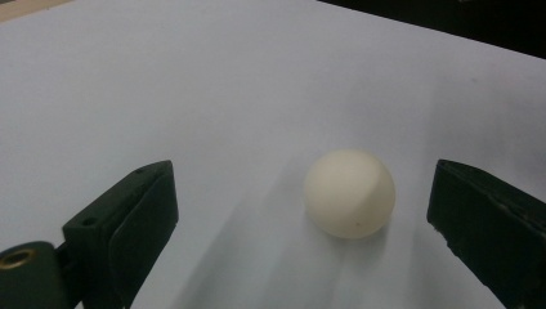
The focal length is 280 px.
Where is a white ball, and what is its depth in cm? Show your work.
Pixel: (349, 184)
Edge pixels: (304, 193), (394, 193)
Span in pixels = 394 − 304 = 90 px
Actual span ≈ 3.8 cm
Depth = focal length × actual span / span in pixels = 280 × 3.8 / 90 = 11.8 cm
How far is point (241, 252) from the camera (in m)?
0.128
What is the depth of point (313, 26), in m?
0.295
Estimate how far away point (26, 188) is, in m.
0.142
